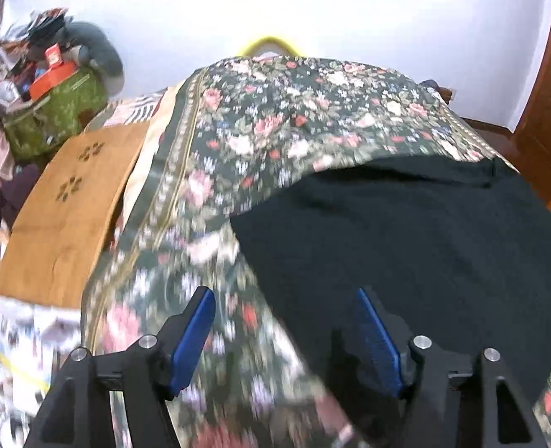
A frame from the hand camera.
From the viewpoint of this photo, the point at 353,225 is 0.233 m away.
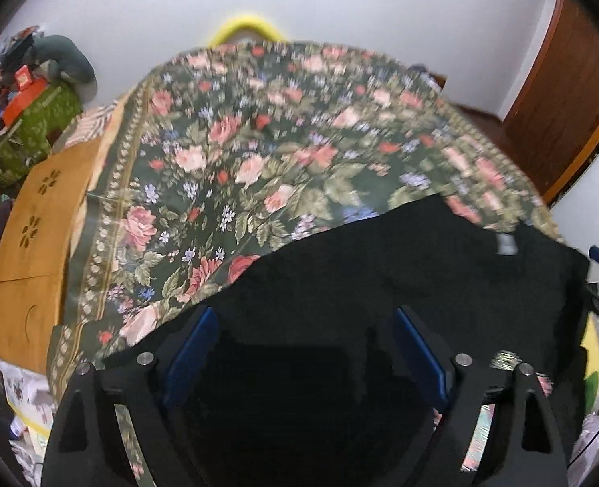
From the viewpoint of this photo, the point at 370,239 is 0.171 m away.
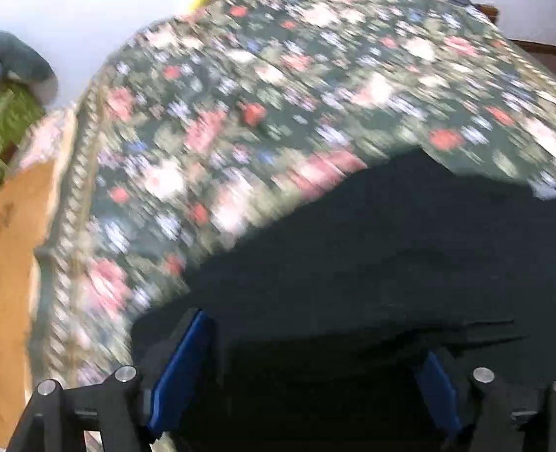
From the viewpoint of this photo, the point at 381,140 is 0.184 m away.
